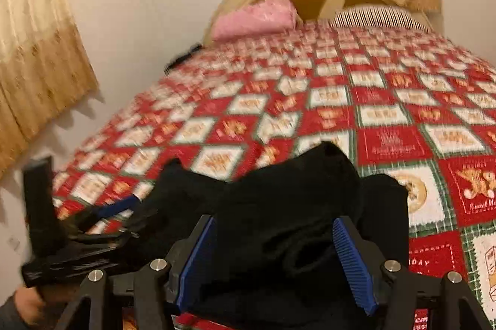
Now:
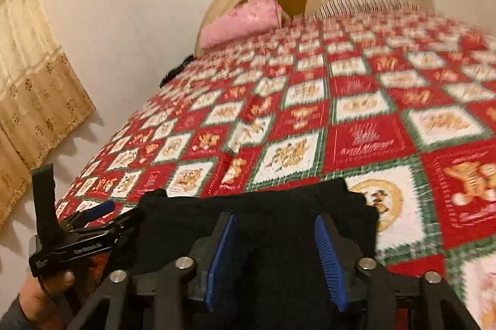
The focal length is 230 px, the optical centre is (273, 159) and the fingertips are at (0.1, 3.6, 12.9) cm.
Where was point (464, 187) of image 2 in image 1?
[471, 186]
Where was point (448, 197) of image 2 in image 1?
[460, 191]
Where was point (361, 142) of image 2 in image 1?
[388, 145]
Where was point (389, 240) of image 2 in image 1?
[419, 219]
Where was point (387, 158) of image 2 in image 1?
[411, 159]
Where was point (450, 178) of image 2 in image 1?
[461, 178]
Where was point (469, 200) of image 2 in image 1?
[475, 195]
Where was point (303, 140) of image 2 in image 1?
[335, 138]
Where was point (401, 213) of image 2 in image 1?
[426, 200]
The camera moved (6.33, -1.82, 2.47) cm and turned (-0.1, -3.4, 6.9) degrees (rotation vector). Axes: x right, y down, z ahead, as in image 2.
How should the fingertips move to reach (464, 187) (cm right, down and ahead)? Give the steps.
Match in image 1: (471, 186)
Lens distortion: too large to triangulate
Depth by eye: about 12.5 cm
Right of the camera: about 14.0 cm
Down from the camera: about 2.1 cm
From the fingertips = (right, down, depth) - fingertips = (14.0, 2.1, 12.5) - (0.1, 3.6, 12.9) = (13.9, -1.5, -0.4) cm
Would closing now pinch that exact spot? no
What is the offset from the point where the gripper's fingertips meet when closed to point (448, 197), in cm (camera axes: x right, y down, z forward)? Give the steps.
Match in image 1: (460, 191)
Lens distortion: too large to triangulate
Depth by eye: about 12.8 cm
Right of the camera: about 12.5 cm
Down from the camera: about 2.7 cm
From the fingertips = (right, down, depth) - fingertips = (12.5, 2.7, 12.8) - (0.1, 3.6, 12.9) = (12.4, -0.9, -0.1) cm
Would closing now pinch that exact spot? no
